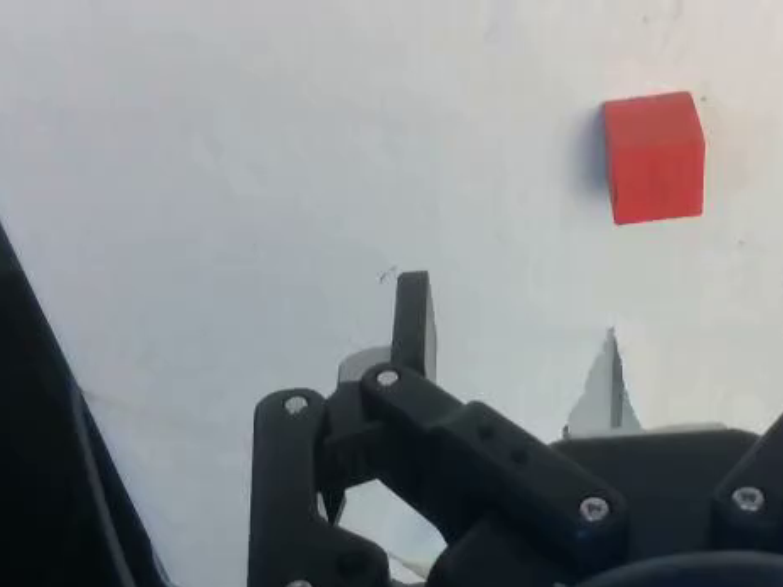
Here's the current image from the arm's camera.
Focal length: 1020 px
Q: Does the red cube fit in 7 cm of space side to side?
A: yes
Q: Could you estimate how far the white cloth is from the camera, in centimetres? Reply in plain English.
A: Roughly 60.8 cm from the viewpoint.
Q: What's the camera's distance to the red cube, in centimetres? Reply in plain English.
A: Around 54.3 cm.
